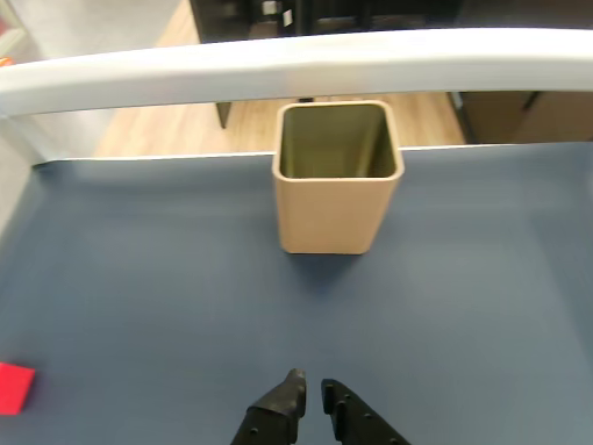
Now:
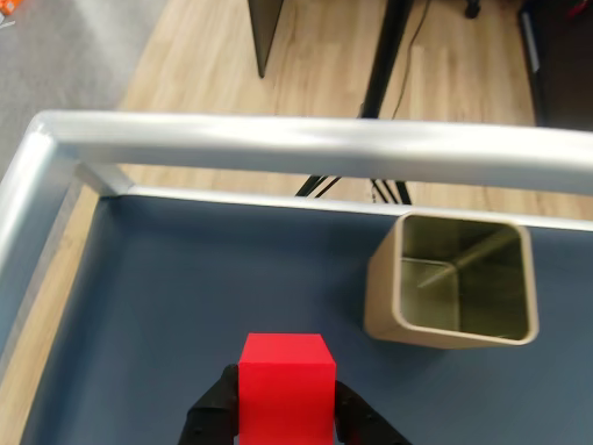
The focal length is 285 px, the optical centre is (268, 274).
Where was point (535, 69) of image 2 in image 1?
[459, 105]
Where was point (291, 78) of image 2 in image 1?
[249, 126]
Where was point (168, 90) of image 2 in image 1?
[137, 143]
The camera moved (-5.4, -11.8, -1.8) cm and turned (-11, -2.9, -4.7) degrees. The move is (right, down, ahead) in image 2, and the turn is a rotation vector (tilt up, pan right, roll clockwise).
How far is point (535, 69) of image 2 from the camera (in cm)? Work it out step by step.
Match in image 1: (459, 105)
Lens distortion: too large to triangulate
Estimated depth ≈ 119.4 cm
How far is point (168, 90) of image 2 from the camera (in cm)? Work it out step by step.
Match in image 1: (137, 143)
Lens distortion: small
Without the rotation = (137, 143) rotated by (11, 2.9, 4.7) degrees = (154, 62)
Disparity in y = 62 - 90 = -28 px
Pixels from centre = 62 - 274 = -212 px
Depth = (focal length · move down - pixels from centre · move ahead) / disparity = (285 · (-11.8) - (-212) · (-1.8)) / (-28) = (-3363 - 381.6) / (-28) = -3744.6 / (-28) = 133.7 cm
